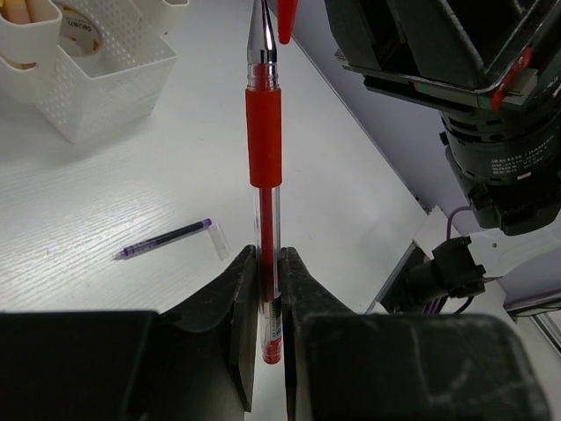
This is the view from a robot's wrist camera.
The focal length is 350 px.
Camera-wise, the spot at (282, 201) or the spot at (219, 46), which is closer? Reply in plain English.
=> The spot at (282, 201) is closest.
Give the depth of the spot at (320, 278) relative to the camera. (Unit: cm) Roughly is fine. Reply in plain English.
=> Depth: 49 cm.
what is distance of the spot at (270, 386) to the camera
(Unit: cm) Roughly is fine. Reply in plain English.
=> 6 cm, roughly.
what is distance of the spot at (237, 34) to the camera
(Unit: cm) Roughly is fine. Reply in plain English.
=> Close to 68 cm.
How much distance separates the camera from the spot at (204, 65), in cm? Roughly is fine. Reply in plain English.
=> Maybe 57 cm.
